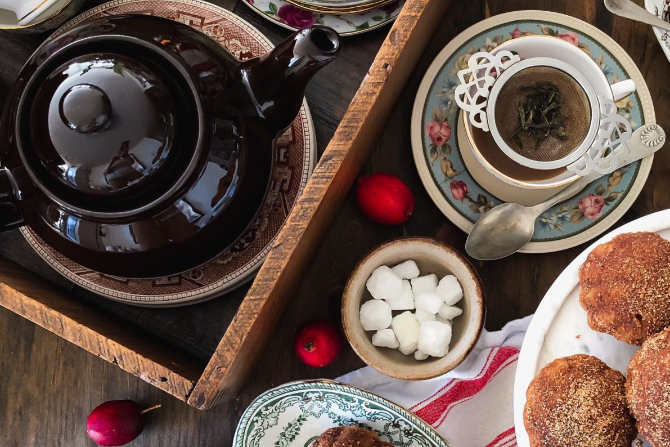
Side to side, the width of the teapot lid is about 8.4 centimeters.
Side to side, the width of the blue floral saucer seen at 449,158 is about 14.7 centimeters.
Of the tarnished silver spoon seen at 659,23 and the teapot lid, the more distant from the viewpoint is the tarnished silver spoon.
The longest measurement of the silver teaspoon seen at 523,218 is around 13.8 centimeters.
